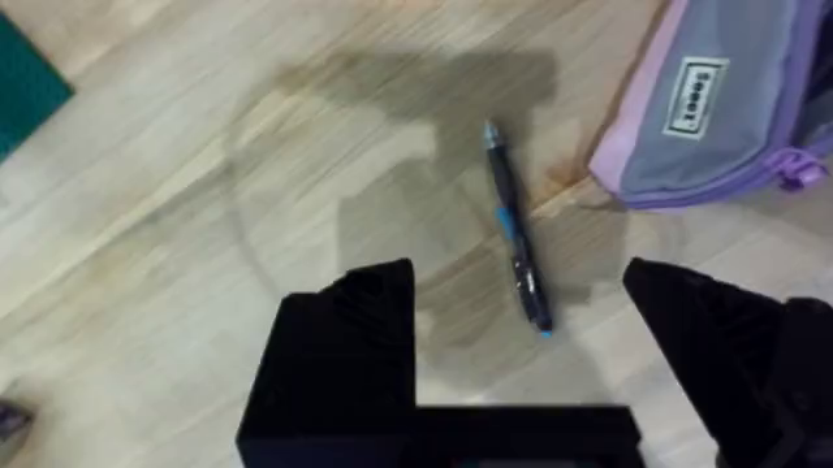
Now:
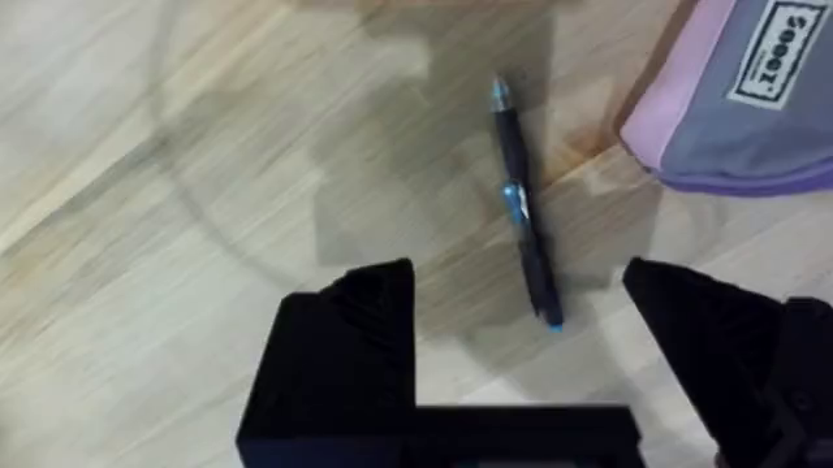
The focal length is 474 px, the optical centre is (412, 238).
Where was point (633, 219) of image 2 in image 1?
[606, 240]
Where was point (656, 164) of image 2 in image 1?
[617, 188]
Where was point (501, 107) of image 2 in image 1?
[492, 145]
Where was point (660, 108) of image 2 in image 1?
[616, 144]
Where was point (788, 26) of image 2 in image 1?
[697, 79]
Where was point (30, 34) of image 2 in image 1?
[139, 88]
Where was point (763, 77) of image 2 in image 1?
[686, 116]
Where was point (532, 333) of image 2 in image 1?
[526, 341]
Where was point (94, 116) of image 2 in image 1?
[177, 149]
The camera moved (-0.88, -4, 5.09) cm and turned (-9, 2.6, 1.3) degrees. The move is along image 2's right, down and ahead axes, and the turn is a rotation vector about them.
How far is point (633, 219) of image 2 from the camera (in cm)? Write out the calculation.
In image 1: (606, 240)
Lens distortion: small
With the camera's turn undone = (606, 240) rotated by (9, -2.6, -1.3) degrees = (583, 161)
Disparity in y = 161 - 219 = -58 px
Pixels from centre = 161 - 238 = -77 px
Depth = (focal length · move down - pixels from centre · move ahead) / disparity = (474 · (-4) - (-77) · 5.09) / (-58) = (-1896 - (-391.93)) / (-58) = -1504.07 / (-58) = 25.9 cm
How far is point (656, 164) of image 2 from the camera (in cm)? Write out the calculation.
In image 1: (617, 188)
Lens distortion: small
With the camera's turn undone = (617, 188) rotated by (9, -2.6, -1.3) degrees = (596, 108)
Disparity in x = 596 - 656 = -60 px
Pixels from centre = 596 - 412 = 184 px
Depth = (focal length · move right - pixels from centre · move ahead) / disparity = (474 · (-0.88) - 184 · 5.09) / (-60) = (-417.12 - 936.56) / (-60) = -1353.68 / (-60) = 22.6 cm
